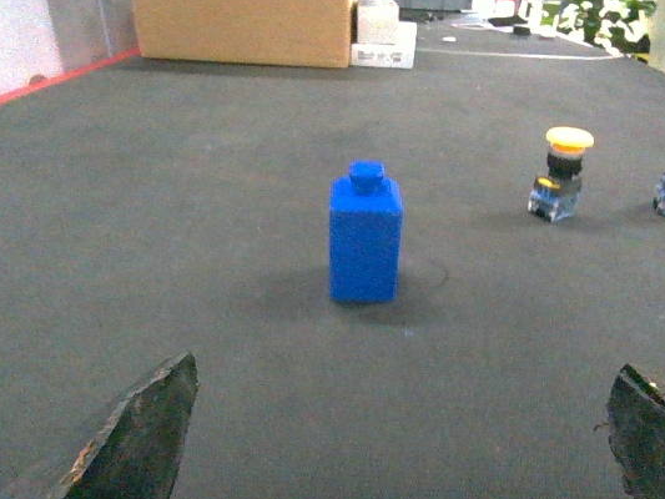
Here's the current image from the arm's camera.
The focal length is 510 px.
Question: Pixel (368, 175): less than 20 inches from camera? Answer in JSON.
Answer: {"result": true}

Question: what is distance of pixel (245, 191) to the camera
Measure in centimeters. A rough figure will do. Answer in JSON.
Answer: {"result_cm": 53}

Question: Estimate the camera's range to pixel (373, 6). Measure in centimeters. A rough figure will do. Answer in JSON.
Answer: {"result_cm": 112}

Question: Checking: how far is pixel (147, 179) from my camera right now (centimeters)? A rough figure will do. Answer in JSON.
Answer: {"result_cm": 55}

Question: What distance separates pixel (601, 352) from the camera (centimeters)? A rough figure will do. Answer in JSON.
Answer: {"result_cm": 31}

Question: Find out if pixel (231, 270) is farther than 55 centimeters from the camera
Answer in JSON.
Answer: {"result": false}

